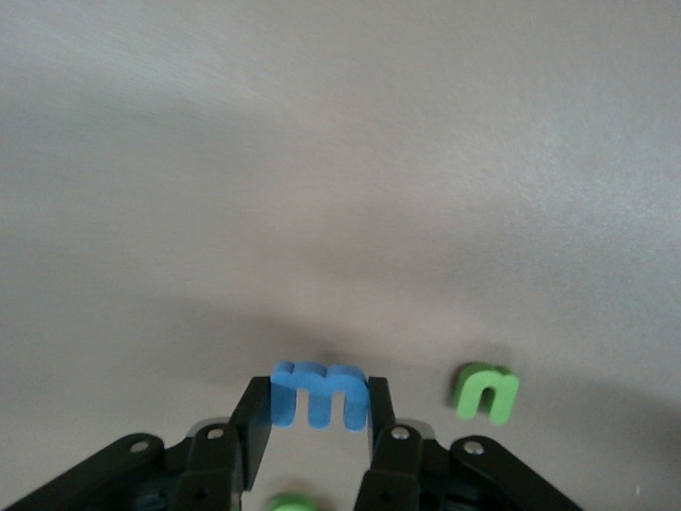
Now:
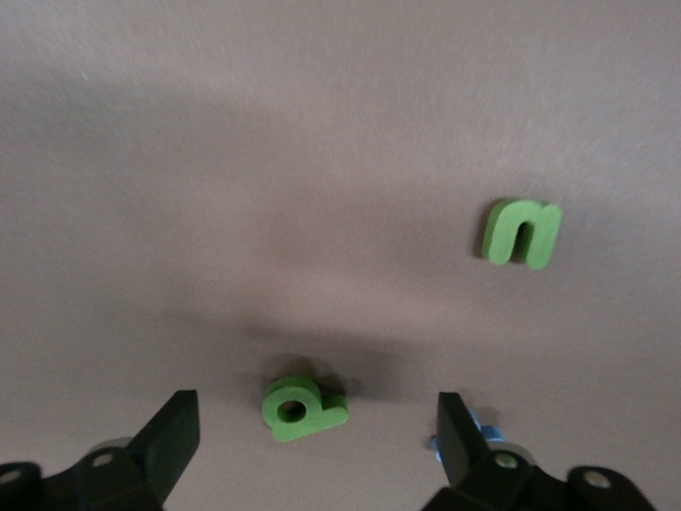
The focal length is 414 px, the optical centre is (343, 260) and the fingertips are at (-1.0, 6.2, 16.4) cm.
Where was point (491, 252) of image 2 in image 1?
[459, 409]
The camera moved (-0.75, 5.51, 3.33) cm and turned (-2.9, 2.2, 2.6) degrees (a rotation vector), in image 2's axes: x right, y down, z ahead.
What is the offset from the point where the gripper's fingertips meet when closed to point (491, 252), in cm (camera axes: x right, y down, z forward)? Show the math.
Same point in image 1: (459, 409)
Lens distortion: small
Without the rotation = (459, 409) rotated by (2.9, -2.2, -2.6) degrees = (446, 379)
Shift in y = 379 - 252 = 127 px
Pixels from centre = 379 - 260 = 119 px
Depth = (focal length * move down - pixels from centre * move ahead) / shift = (414 * 5.51 - 119 * 3.33) / 127 = (2281.14 - 396.27) / 127 = 1884.87 / 127 = 14.8 cm
Right of the camera = (x - centre x) * depth / focal length = (491 - 343) * 14.8 / 414 = 5.3 cm
Down from the camera = (y - centre y) * depth / focal length = (252 - 260) * 14.8 / 414 = -0.3 cm
Offset = (right, down, depth) - fingertips = (5.3, -0.3, 14.8) - (-1.0, 6.2, 16.4) = (6.3, -6.5, -1.6) cm
Between the fingers? no
